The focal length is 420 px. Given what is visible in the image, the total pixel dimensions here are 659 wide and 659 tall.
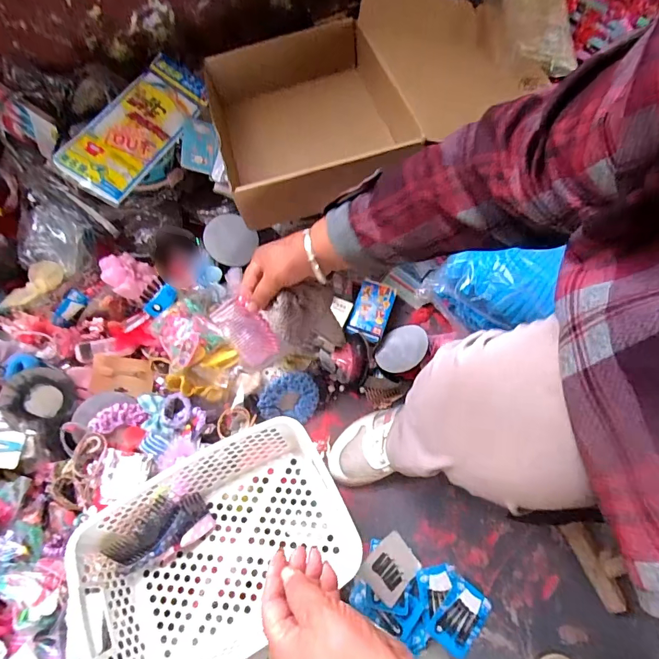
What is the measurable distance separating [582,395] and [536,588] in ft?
1.81

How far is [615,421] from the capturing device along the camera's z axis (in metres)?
0.20

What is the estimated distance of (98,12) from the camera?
31.89 inches

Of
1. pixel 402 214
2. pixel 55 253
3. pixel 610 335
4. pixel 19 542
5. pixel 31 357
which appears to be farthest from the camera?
pixel 55 253

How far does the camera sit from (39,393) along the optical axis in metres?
0.60

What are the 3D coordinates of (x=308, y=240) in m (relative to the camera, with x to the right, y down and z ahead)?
(-0.023, -0.098, 0.460)

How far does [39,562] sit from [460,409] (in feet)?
2.00

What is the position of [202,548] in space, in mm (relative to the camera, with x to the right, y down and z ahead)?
(-164, 282, 537)

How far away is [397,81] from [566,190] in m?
0.75

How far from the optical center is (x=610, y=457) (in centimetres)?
20.2

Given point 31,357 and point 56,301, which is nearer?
point 31,357

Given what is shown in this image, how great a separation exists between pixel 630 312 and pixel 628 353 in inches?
0.74

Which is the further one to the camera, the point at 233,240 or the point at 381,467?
the point at 233,240

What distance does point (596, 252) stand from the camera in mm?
233

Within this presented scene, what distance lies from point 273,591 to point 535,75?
2.934ft

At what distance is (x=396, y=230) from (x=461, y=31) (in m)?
0.66

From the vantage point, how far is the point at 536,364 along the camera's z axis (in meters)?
0.25

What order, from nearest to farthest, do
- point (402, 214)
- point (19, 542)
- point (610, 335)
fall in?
point (610, 335), point (402, 214), point (19, 542)

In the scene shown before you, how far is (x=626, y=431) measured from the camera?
0.19m

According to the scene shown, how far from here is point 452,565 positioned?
2.022 feet

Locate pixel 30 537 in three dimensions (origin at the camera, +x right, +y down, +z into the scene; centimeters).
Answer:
(-41.3, 28.6, 57.4)

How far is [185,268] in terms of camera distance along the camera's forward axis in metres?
0.79

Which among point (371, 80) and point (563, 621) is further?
point (371, 80)
